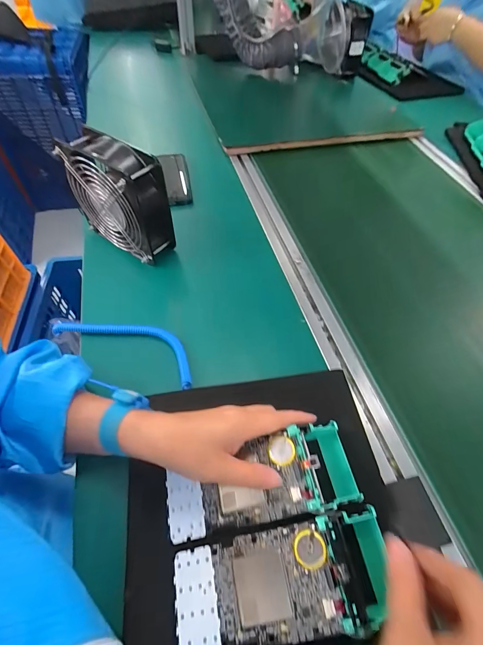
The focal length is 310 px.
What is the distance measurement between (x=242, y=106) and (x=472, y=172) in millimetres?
809

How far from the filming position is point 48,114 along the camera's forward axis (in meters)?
1.380

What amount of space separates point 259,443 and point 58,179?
179.6 cm

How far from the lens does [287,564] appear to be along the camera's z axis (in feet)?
0.799

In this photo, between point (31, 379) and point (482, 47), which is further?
point (482, 47)

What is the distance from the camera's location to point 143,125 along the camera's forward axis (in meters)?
1.191

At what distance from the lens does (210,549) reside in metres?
0.262

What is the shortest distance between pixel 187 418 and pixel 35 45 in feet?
5.533

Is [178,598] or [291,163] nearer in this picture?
[178,598]

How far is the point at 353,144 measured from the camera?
69.7 cm

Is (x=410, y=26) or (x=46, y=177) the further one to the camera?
(x=46, y=177)

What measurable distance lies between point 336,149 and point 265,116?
0.625 m

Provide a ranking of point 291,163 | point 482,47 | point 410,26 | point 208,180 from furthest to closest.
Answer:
point 410,26 → point 482,47 → point 291,163 → point 208,180

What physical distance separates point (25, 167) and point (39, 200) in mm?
160

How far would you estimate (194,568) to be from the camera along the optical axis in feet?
0.849

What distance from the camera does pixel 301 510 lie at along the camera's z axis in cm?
25.6

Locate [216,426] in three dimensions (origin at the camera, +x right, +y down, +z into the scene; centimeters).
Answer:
(-2.1, 8.9, 26.4)

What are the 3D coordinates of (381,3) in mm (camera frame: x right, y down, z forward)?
(530, -1204, 1168)

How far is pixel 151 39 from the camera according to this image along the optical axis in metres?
1.050

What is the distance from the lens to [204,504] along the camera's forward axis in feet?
0.914

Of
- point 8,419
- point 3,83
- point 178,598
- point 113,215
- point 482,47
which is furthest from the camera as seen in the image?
point 3,83

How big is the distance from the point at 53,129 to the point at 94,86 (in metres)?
0.512

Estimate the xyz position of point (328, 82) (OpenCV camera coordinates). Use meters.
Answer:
(0.266, -0.732, 0.943)
